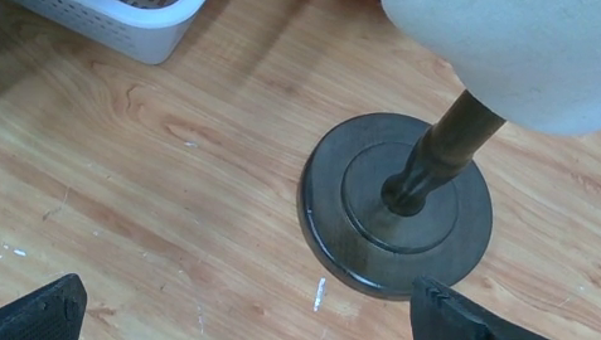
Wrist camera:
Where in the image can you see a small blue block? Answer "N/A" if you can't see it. N/A
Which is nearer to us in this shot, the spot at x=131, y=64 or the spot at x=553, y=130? spot at x=553, y=130
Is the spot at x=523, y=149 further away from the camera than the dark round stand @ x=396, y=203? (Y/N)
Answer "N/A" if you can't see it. Y
